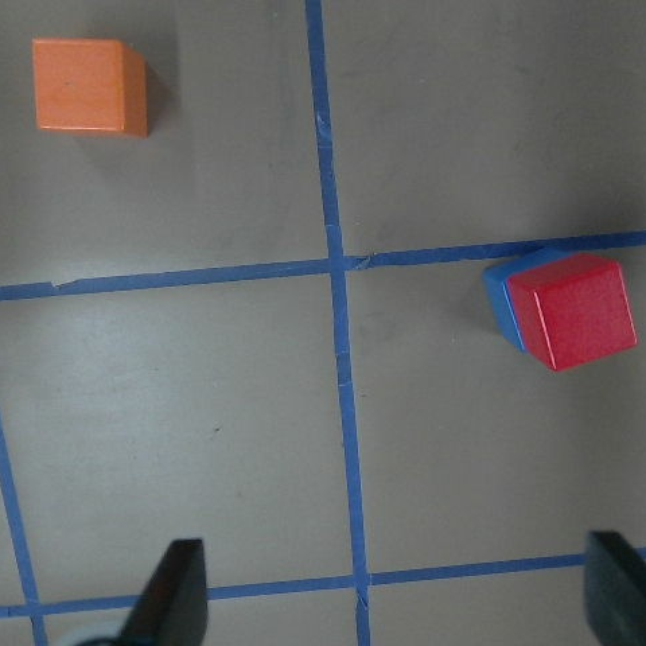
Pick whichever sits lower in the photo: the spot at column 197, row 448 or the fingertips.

The fingertips

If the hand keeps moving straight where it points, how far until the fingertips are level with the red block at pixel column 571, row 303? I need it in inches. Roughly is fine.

7 in

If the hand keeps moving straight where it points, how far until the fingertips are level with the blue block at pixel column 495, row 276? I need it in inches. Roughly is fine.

10 in

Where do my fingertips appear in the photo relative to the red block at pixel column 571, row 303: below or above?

Below

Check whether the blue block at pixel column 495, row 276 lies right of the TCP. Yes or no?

Yes

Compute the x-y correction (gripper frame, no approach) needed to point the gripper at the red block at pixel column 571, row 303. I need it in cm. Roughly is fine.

Right: 11 cm, then up: 5 cm

